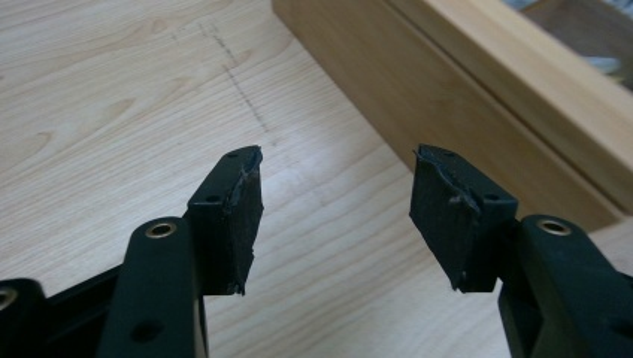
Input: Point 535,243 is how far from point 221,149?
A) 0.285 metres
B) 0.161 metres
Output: B
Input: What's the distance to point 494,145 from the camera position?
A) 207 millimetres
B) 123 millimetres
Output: B
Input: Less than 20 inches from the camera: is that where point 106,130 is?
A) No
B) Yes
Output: B
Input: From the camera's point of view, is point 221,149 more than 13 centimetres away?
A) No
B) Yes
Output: B
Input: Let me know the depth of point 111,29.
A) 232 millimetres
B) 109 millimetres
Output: A
